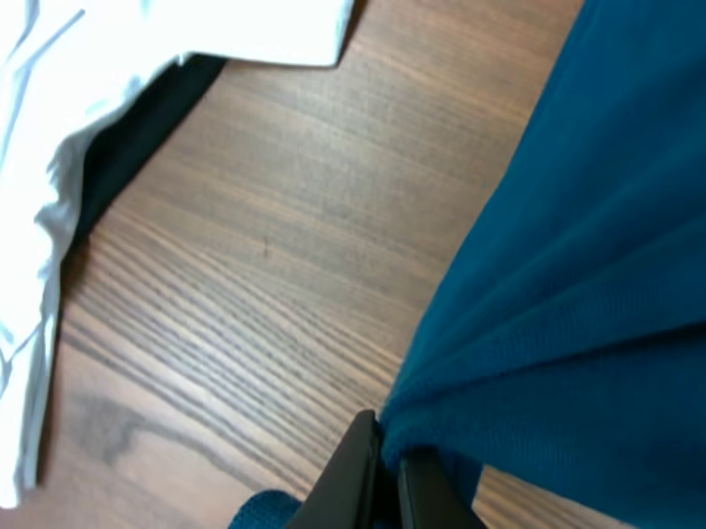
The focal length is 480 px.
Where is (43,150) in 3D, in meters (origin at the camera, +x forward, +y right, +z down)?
(0.252, -0.156, -0.058)

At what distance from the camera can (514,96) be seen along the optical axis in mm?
217

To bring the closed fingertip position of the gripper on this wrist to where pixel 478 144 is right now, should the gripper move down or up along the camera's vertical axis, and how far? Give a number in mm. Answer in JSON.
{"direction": "up", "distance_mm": 91}

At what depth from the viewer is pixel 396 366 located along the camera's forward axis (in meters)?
0.245

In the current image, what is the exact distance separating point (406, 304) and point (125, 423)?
186 millimetres

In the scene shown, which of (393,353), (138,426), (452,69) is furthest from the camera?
(138,426)

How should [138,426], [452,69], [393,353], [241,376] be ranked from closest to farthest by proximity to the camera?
[452,69], [393,353], [241,376], [138,426]

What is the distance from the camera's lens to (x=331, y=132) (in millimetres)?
242

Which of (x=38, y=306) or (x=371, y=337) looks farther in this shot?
(x=38, y=306)

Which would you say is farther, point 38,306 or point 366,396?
point 38,306

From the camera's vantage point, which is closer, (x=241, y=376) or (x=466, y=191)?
(x=466, y=191)

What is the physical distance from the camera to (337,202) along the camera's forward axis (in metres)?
0.244

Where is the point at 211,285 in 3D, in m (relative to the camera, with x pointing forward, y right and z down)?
(0.268, -0.077, 0.012)

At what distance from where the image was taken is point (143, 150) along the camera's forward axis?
0.267 meters

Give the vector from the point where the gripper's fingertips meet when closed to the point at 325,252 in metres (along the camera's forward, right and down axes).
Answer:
(0.154, -0.020, -0.040)

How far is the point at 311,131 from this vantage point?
0.802 feet

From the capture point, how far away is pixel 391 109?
0.762 ft

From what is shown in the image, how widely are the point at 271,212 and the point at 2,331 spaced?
0.573 ft

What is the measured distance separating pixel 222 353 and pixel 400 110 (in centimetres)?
16.1

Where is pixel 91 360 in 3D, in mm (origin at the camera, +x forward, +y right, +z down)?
(295, -154, 57)

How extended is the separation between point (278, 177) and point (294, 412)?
0.415ft

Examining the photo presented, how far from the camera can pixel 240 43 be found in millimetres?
234

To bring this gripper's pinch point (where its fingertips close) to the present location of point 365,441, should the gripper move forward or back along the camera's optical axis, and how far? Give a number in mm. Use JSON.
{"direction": "back", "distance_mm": 17}

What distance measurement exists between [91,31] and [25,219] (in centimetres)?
10.4

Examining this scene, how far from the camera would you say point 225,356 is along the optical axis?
0.271 metres

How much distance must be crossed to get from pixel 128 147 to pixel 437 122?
0.545 feet

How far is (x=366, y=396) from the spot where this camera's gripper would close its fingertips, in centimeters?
16.0
